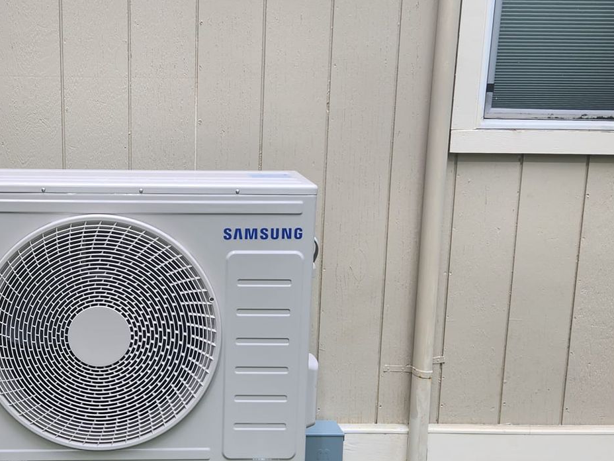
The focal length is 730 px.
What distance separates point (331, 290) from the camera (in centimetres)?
226

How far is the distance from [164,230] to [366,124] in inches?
30.4

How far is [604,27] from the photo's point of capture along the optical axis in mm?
2389

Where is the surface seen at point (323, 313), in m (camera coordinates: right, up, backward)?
(0.04, -0.25, -2.26)

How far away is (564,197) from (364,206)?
0.59m

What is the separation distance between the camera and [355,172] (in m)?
2.24

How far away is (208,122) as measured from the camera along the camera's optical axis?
214 centimetres

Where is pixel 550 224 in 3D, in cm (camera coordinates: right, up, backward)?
(71, 1, -235)

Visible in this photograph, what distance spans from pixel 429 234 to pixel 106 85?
1.03 meters

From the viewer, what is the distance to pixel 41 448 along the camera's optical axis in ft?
5.75

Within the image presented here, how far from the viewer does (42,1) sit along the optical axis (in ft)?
6.58

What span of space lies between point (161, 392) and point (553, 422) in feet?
4.31

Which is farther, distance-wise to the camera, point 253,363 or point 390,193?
point 390,193

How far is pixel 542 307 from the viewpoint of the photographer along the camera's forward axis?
7.81 feet

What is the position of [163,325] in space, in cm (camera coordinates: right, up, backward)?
(-35, -23, -175)

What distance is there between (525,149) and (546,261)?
350 millimetres

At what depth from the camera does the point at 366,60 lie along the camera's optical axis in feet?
7.26

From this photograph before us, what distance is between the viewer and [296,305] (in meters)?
1.85

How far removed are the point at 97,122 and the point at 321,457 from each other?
119 cm

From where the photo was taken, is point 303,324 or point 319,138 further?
point 319,138

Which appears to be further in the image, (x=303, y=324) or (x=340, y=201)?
(x=340, y=201)
